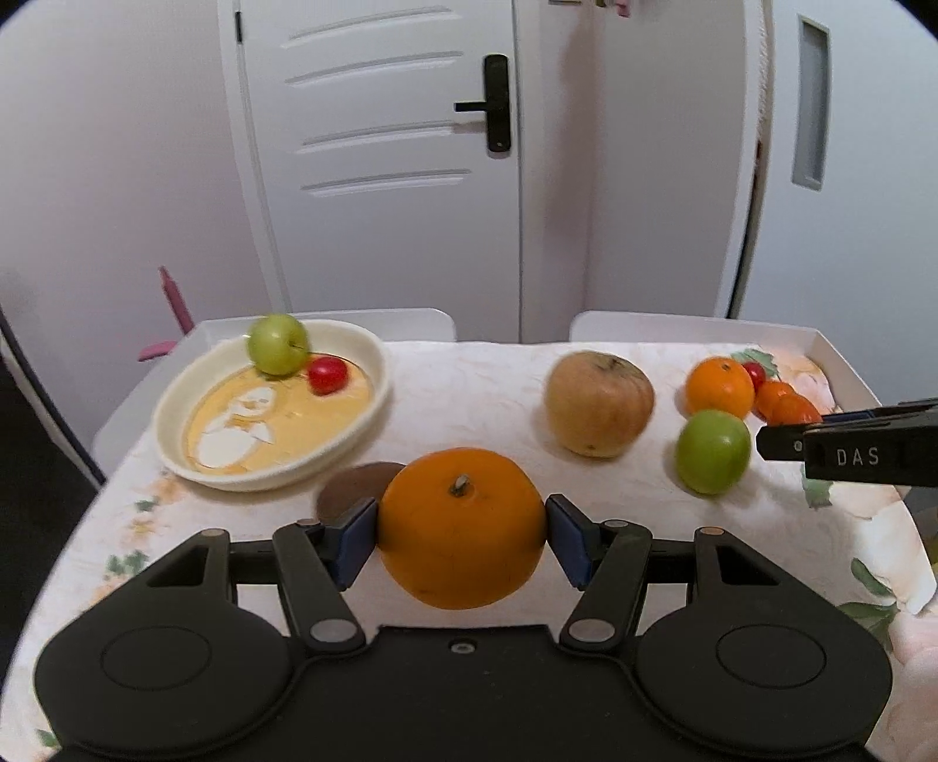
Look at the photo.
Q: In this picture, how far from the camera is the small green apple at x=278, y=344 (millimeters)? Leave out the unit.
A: 347
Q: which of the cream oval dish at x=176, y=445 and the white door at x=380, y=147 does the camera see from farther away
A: white door
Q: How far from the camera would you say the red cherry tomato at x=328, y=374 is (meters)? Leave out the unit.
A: 0.340
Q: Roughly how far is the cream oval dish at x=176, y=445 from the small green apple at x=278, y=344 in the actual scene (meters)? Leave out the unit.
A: 0.121
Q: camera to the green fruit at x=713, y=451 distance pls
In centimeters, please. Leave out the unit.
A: 23.8
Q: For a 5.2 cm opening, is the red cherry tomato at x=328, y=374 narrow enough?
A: Yes
